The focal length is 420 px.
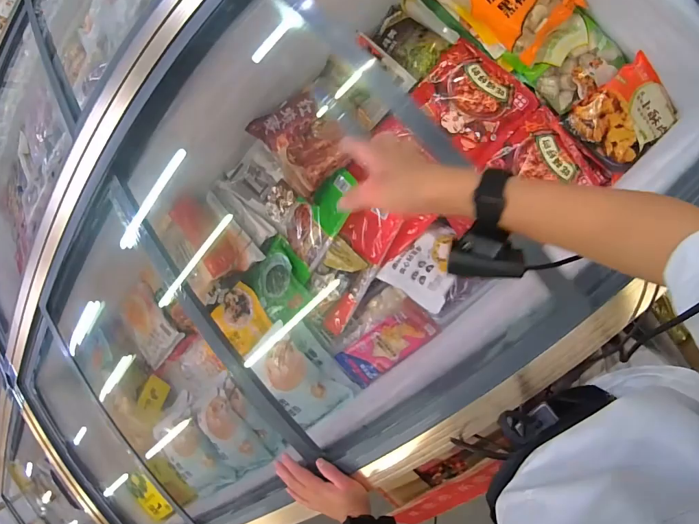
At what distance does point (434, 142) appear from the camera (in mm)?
484

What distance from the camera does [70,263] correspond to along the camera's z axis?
0.805m

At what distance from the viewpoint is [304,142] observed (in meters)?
0.825

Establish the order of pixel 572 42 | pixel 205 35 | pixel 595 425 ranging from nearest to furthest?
pixel 595 425 → pixel 205 35 → pixel 572 42

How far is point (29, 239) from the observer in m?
1.091

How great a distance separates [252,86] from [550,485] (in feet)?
2.720

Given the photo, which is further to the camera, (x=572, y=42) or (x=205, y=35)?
(x=572, y=42)

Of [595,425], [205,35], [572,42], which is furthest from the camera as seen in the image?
[572,42]

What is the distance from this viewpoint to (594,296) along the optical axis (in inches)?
17.47

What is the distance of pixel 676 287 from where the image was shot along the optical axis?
0.238m

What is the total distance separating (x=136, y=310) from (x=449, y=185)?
41.08 inches

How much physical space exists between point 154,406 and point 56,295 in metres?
0.508

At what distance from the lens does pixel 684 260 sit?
0.232 meters

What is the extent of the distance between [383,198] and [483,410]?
320mm

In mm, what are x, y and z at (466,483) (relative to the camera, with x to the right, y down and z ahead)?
(198, 398, 657)

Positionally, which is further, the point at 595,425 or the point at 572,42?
the point at 572,42

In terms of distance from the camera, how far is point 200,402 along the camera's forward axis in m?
1.000

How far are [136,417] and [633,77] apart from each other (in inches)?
60.58

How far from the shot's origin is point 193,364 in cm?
116.6

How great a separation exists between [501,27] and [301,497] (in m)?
0.907

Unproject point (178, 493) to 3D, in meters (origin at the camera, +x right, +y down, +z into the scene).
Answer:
(-0.541, 0.712, 1.084)

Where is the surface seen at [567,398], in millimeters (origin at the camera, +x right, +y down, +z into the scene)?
(271, 177, 464)
